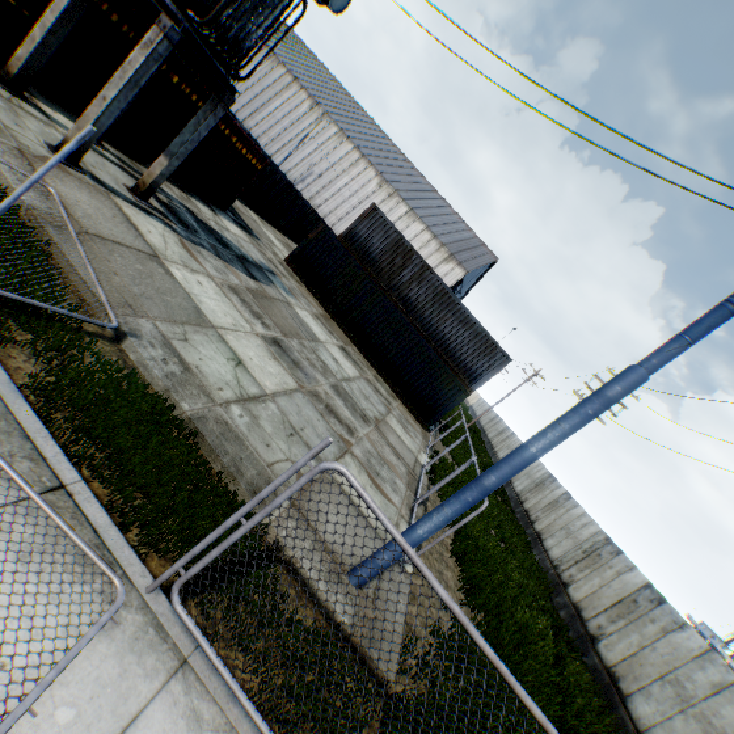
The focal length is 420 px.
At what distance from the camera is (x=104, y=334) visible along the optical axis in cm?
598

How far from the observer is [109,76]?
11.5 m

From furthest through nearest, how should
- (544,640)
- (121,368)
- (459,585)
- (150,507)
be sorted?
(544,640) → (459,585) → (121,368) → (150,507)

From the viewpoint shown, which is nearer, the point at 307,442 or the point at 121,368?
the point at 121,368

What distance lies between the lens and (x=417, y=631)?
7351mm

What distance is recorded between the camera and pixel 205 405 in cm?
650

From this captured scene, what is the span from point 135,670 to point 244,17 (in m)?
11.4

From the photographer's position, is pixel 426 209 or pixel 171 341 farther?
pixel 426 209

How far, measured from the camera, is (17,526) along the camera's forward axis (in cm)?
311

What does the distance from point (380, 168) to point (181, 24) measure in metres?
46.9

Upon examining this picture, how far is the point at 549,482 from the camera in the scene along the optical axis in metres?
29.2

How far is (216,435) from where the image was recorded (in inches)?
243

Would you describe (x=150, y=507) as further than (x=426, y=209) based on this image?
No

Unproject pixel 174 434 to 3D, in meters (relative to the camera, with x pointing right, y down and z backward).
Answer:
(-2.68, 0.95, -5.71)

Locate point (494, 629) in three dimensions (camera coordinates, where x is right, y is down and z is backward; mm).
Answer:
(2928, 6060, -9557)

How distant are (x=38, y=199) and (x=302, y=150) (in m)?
50.0

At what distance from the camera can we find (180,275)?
945cm

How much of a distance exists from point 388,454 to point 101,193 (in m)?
10.1

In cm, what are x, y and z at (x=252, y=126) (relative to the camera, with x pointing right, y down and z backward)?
(-1399, -2906, -5142)

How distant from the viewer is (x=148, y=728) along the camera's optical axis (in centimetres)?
288

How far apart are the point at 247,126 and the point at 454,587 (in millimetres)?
56288

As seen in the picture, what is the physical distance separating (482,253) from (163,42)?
52.3 meters

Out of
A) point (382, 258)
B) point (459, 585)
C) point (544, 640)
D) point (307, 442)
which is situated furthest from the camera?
point (382, 258)
